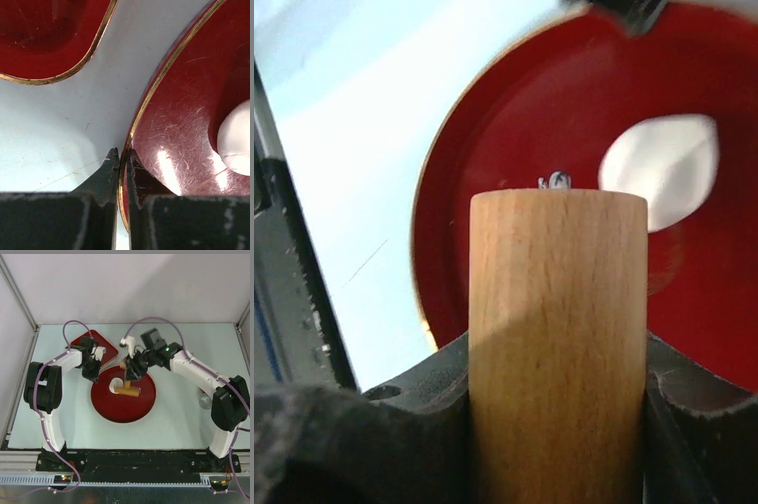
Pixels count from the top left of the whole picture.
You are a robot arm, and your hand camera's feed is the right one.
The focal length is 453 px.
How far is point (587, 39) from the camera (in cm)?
30.1
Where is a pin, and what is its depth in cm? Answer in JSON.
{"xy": [558, 315], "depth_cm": 7.5}
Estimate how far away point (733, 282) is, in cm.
27.9
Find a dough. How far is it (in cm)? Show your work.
Location: (663, 168)
Edge pixels: (628, 129), (705, 198)
Size in pixels = sqrt((705 - 628)^2 + (198 - 129)^2) = 103 px
Real size: about 6.5 cm
Distance = focal length * real size / size in pixels = 453 * 6.5 / 103 = 28.6 cm
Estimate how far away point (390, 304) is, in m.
0.360
